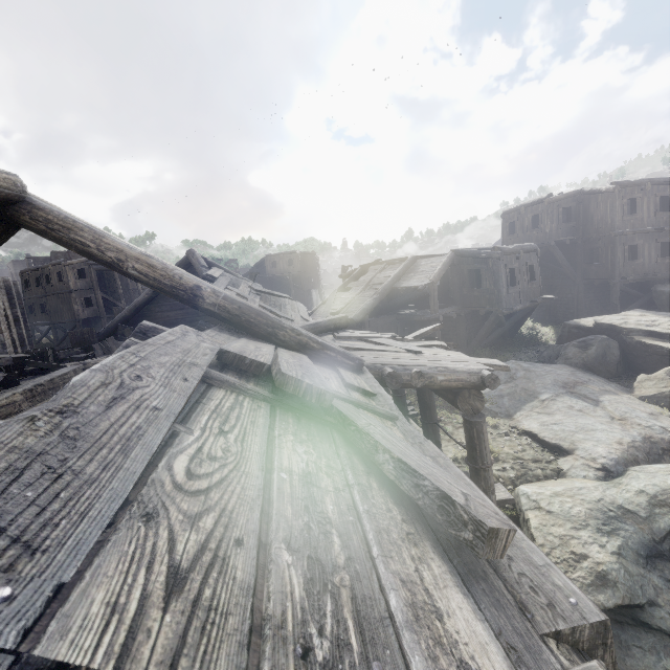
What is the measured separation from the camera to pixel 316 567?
1.13m

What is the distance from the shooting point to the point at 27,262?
46.2 metres

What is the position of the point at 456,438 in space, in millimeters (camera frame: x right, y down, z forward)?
(3581, 3028, 9836)

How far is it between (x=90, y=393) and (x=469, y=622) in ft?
5.50

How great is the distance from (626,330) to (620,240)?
10.3 meters

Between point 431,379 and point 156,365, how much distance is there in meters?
4.91

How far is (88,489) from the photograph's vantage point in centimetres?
97

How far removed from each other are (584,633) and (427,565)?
667mm

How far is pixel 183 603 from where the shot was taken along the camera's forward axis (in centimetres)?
82

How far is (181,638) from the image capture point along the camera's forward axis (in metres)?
0.75

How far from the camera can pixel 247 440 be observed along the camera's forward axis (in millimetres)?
1737

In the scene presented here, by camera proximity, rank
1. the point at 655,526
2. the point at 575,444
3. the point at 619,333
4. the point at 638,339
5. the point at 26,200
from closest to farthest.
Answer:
the point at 26,200
the point at 655,526
the point at 575,444
the point at 638,339
the point at 619,333

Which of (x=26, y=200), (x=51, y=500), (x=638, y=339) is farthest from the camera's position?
(x=638, y=339)

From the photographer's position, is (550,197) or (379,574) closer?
(379,574)

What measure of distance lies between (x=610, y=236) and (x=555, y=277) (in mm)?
4687

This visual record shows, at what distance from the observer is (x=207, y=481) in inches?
50.8

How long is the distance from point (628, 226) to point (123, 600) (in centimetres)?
2748

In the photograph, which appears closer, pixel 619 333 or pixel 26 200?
pixel 26 200

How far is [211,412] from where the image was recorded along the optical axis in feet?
6.08

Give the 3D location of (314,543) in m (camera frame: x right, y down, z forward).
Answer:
(-0.08, 0.77, 1.23)

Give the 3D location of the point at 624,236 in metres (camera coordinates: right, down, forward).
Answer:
(17.39, -5.94, 20.12)

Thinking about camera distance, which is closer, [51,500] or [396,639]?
[51,500]

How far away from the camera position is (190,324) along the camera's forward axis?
13.7 m
